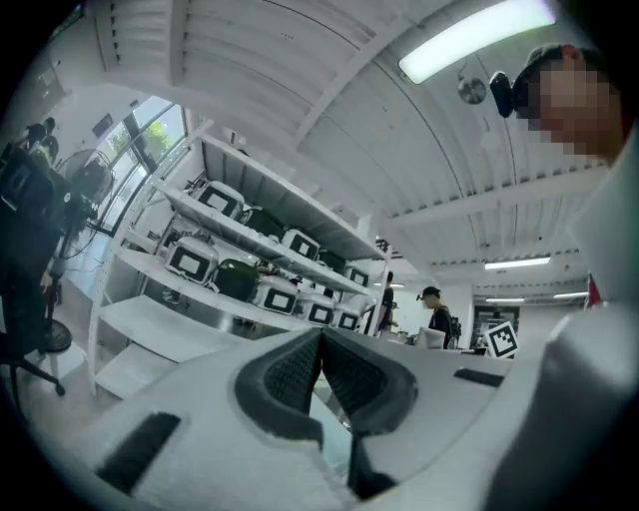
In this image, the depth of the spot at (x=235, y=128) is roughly 133 cm.
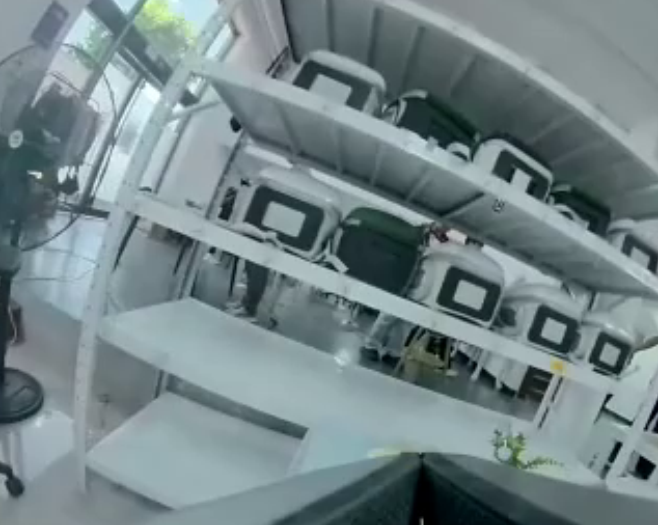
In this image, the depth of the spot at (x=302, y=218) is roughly 100 cm.
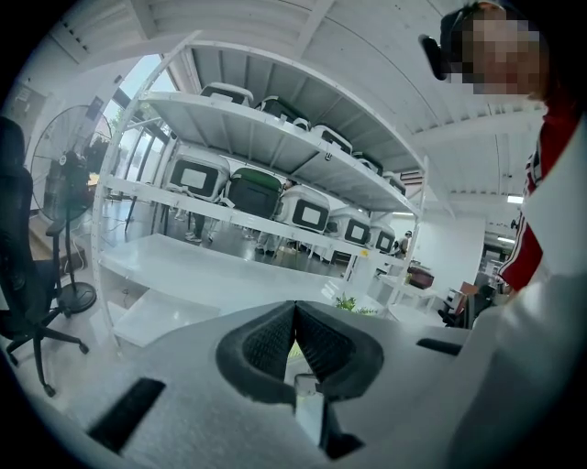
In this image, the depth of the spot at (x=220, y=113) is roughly 43 cm.
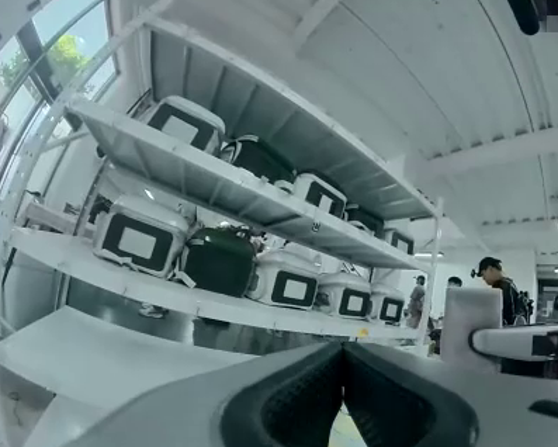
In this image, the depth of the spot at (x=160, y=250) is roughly 75 cm.
